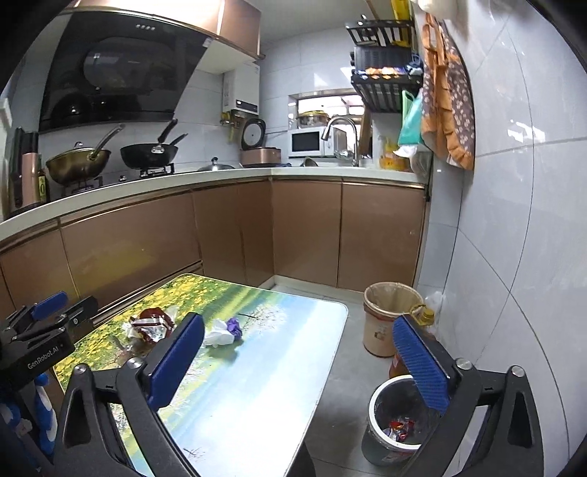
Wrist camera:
Q1. Suppose the picture is rotated 270 degrees counterclockwise. Is the tan bin at (385, 327) then in the bottom or top half?
(A) bottom
(B) top
A1. A

Q2. Measuring x from the photo's centre, increasing to the right, is the tan bin at (385, 327)'s horizontal error negative or positive?
(A) positive
(B) negative
A2. A

